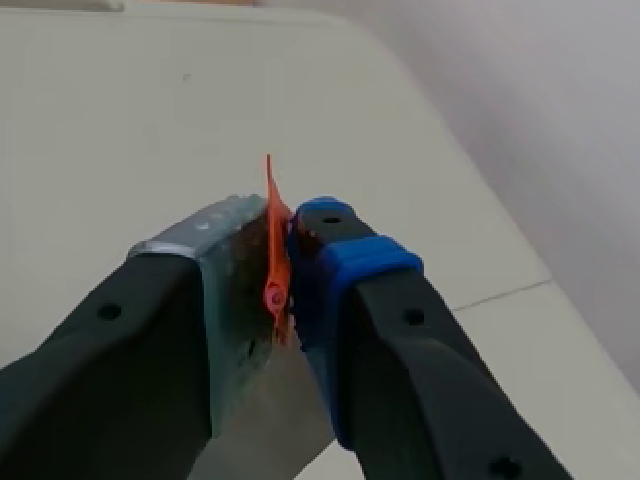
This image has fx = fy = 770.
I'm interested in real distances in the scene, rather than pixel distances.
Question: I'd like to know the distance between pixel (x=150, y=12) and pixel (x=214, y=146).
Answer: 11cm.

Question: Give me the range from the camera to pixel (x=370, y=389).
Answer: 9cm.

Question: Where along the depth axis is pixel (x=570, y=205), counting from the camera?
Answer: 66cm.

